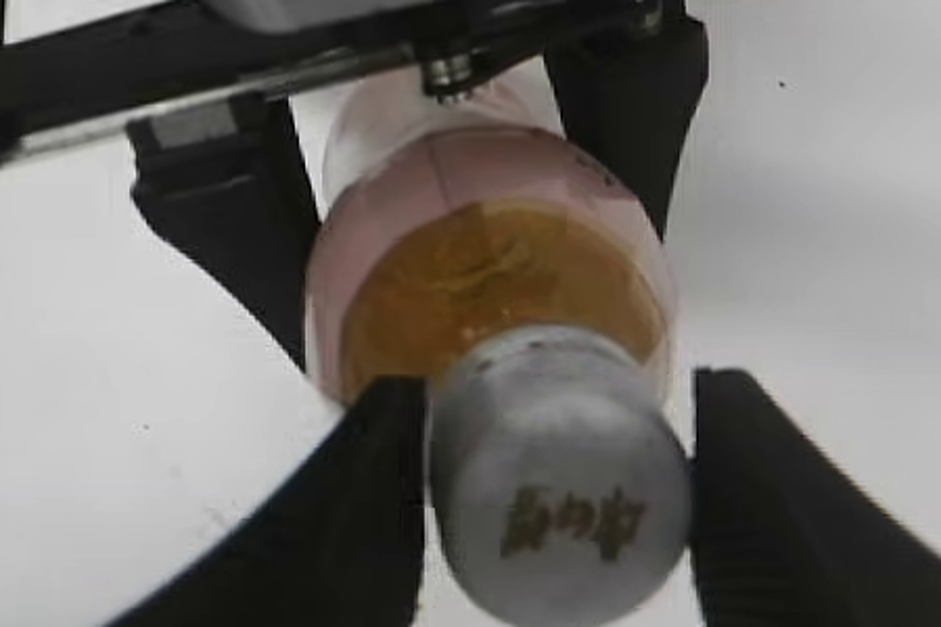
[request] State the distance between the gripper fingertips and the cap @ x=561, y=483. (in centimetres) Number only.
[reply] 1.2
